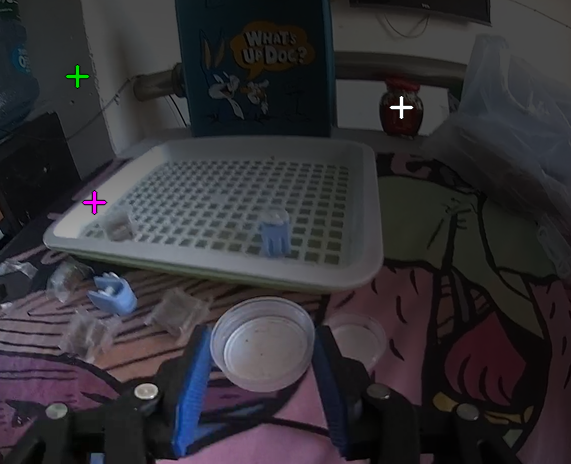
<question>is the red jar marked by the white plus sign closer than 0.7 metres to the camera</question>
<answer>Yes</answer>
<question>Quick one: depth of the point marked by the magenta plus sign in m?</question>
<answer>0.310 metres</answer>
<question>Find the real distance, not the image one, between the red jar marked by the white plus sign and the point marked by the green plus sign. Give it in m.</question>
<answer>0.613 metres</answer>
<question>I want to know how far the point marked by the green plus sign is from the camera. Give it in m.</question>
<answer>0.451 metres</answer>
